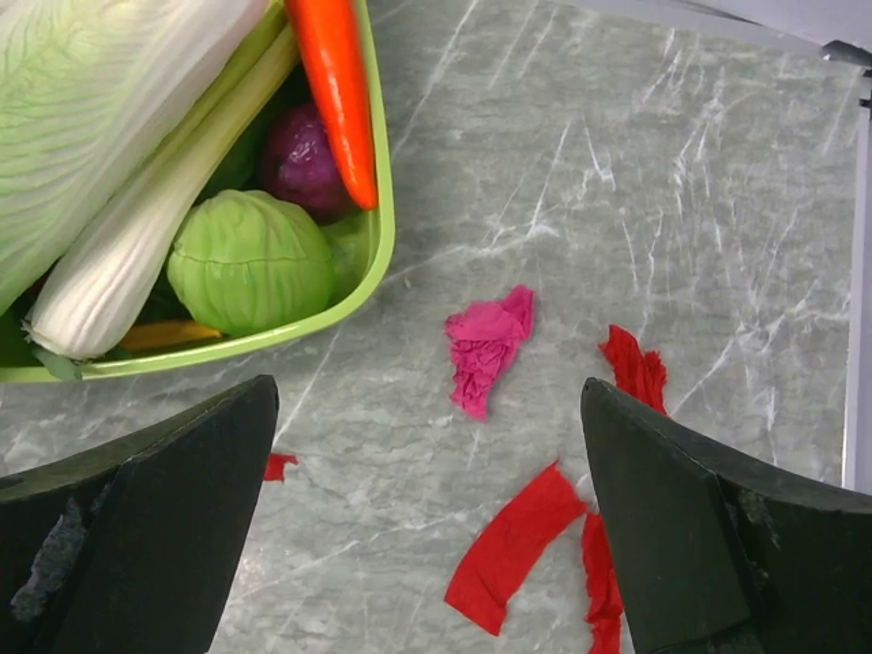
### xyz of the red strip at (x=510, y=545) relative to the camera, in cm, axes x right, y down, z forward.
(4.4, 15.1, 36.4)

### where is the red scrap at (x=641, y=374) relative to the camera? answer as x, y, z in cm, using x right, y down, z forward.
(13.9, 3.6, 38.0)

